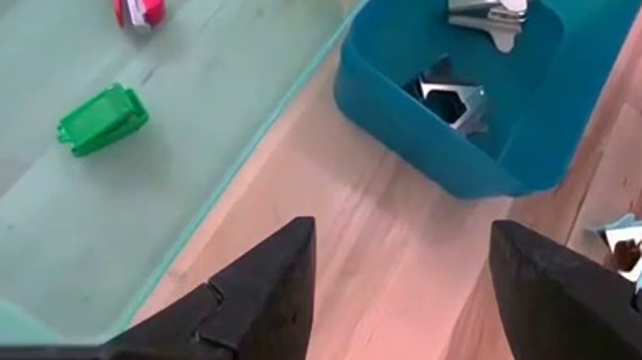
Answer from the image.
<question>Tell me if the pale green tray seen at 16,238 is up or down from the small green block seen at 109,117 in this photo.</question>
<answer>down</answer>
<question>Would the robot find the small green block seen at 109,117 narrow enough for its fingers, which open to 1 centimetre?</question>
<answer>no</answer>
